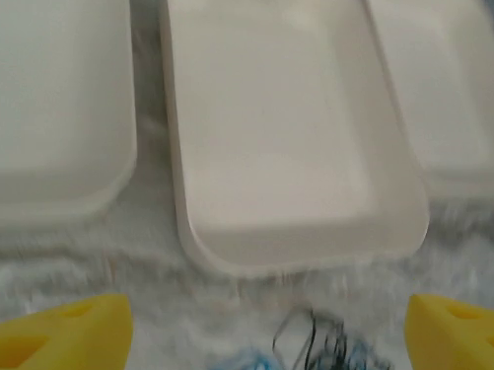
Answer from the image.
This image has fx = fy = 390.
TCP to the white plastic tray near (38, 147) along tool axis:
9.9 inches
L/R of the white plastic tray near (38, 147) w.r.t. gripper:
left
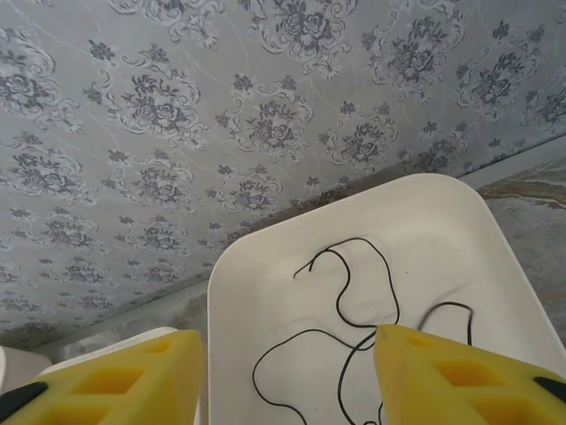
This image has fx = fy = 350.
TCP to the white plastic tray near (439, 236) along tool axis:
8.6 inches
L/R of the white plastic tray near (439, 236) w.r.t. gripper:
right
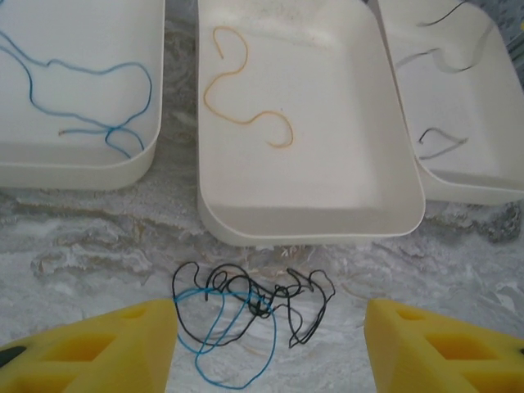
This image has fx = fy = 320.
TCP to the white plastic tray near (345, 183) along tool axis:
12.8 inches
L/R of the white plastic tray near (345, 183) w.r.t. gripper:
right
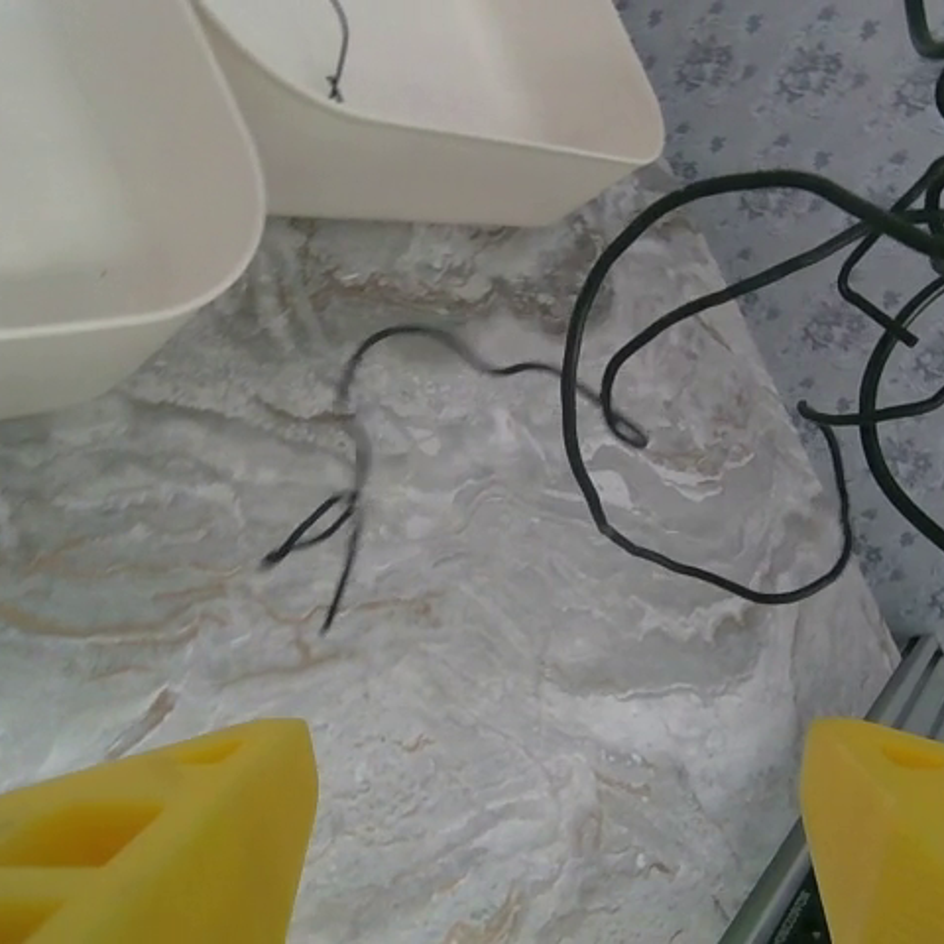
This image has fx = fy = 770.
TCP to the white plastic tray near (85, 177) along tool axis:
7.6 inches
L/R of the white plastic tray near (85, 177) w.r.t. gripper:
left
